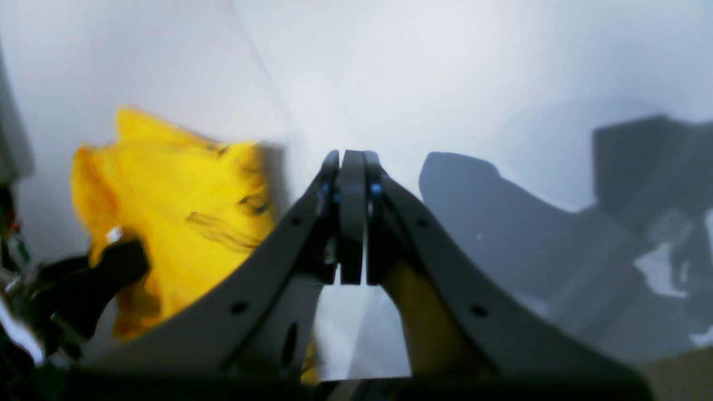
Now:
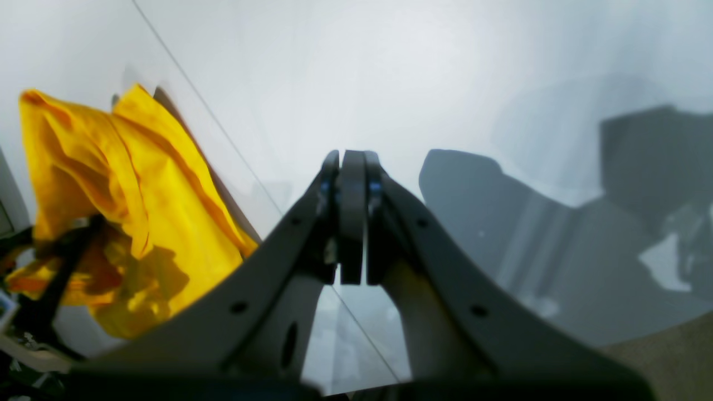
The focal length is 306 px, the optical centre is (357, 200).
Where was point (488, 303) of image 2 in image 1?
on the gripper
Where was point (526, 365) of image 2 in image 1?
on the gripper
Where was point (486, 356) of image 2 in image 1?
on the gripper
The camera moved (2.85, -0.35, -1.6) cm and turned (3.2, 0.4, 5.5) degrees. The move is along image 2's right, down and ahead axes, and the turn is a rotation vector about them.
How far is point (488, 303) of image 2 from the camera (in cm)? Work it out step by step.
Match in image 1: it moves with the camera, so can't triangulate
Estimated depth ≈ 5.9 cm
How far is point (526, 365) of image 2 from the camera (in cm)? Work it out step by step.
Match in image 1: it moves with the camera, so can't triangulate
Estimated depth ≈ 4.7 cm
